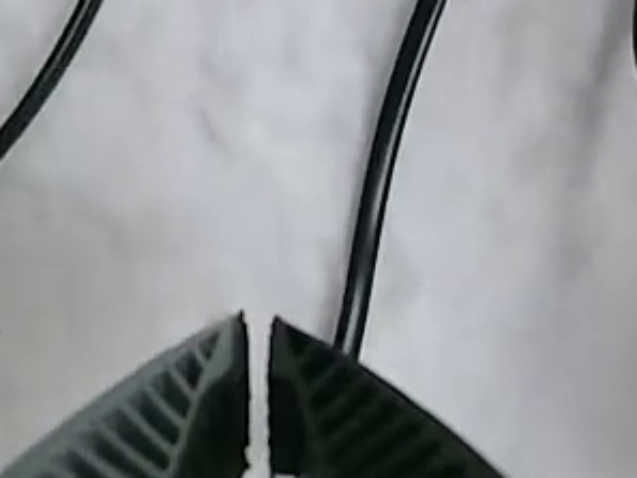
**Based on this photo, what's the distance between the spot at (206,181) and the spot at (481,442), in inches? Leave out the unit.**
2.7

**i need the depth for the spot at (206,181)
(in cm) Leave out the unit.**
18.1

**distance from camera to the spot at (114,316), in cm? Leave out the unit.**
18.4

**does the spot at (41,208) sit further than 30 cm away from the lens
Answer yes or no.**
no

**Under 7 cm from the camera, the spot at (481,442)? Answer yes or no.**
no

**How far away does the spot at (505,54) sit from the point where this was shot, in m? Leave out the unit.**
0.175

